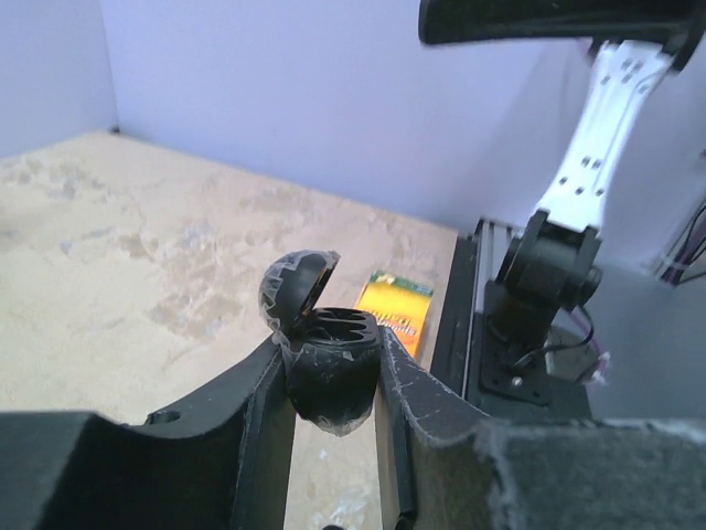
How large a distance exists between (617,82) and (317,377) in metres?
0.445

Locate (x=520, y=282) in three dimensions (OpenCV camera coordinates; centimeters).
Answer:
(15.6, 1.3, 41.9)

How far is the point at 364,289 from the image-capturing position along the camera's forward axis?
0.464 metres

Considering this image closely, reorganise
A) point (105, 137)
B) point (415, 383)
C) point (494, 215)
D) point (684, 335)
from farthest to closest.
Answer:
point (105, 137) > point (494, 215) > point (684, 335) > point (415, 383)

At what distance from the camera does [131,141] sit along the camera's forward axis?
0.791 metres

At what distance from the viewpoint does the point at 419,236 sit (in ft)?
2.224

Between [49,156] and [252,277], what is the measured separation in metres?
0.455

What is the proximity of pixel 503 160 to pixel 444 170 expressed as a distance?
95mm

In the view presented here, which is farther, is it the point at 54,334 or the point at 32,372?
the point at 54,334

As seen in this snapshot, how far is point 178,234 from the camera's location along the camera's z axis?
1.871ft

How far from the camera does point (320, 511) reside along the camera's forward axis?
31.2 centimetres

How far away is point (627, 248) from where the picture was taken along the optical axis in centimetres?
69.7

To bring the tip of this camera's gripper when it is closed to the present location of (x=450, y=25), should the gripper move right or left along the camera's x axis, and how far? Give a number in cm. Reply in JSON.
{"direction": "right", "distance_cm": 3.2}

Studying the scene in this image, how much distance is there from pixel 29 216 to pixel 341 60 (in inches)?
19.38

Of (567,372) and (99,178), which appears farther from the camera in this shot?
(99,178)

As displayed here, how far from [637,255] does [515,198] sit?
21.8 cm

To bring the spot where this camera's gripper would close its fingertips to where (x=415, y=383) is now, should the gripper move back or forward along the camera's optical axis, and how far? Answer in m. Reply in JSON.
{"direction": "back", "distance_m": 0.054}

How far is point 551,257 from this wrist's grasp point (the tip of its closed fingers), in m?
0.315

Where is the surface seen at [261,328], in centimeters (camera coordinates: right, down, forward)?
(-10.3, 6.3, 45.4)

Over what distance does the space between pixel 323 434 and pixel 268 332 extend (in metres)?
0.131

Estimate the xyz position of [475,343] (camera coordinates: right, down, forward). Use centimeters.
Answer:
(13.1, 8.5, 48.7)

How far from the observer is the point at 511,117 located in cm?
64.9

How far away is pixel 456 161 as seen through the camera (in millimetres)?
705

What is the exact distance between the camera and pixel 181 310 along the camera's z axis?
0.455 meters

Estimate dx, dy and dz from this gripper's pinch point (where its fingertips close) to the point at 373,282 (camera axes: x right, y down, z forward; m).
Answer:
(0.023, -0.009, 0.327)

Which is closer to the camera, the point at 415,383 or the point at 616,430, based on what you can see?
the point at 616,430

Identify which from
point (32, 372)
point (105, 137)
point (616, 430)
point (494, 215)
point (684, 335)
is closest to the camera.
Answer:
point (616, 430)
